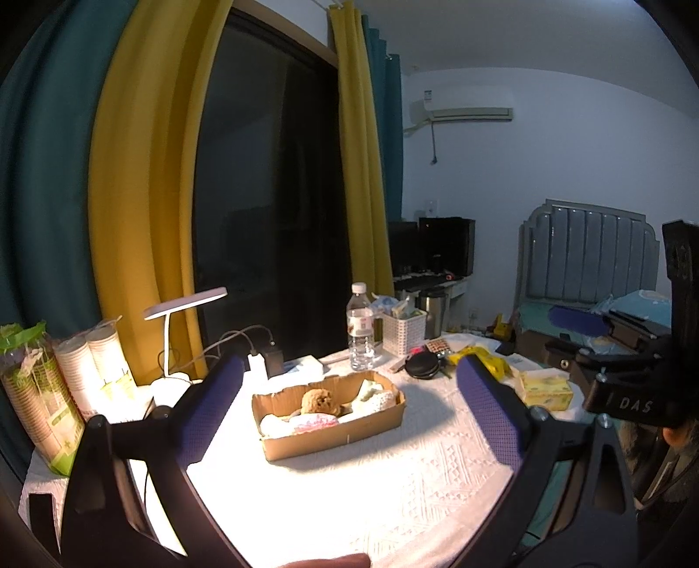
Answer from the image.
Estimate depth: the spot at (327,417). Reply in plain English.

The distance between the lens and the spot at (327,417) is 39.2 centimetres.

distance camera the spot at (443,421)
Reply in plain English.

In camera coordinates, the spot at (443,421) has a depth of 44.5 centimetres.

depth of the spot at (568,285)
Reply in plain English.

The depth of the spot at (568,285) is 166.6 centimetres.

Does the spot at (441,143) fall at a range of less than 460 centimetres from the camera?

Yes.

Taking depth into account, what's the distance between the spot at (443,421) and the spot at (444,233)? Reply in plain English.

The real-world distance between the spot at (443,421) and the spot at (444,233) is approximately 174.6 centimetres.

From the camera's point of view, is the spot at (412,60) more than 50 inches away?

Yes.

